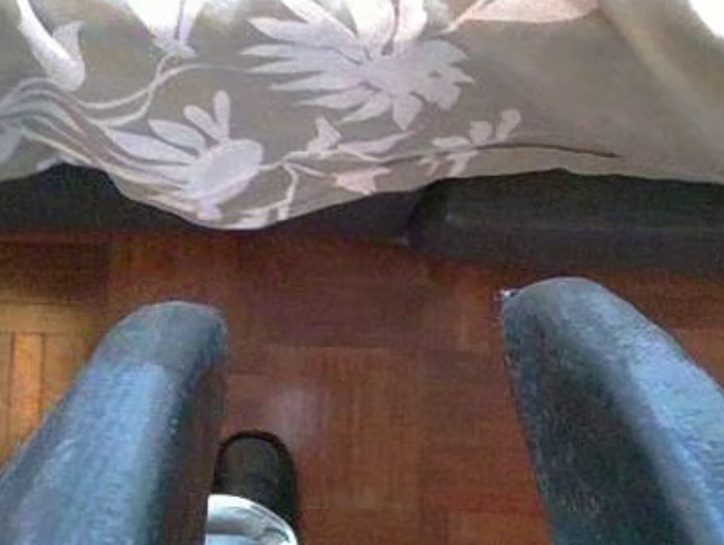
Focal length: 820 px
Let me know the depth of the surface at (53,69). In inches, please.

Approximately 11.0 in

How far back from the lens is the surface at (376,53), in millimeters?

Approximately 283 mm

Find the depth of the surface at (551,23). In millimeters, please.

Approximately 274 mm

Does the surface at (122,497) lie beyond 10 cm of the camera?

No

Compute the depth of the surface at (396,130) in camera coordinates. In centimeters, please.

Approximately 34.1 cm

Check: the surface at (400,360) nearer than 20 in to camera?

No

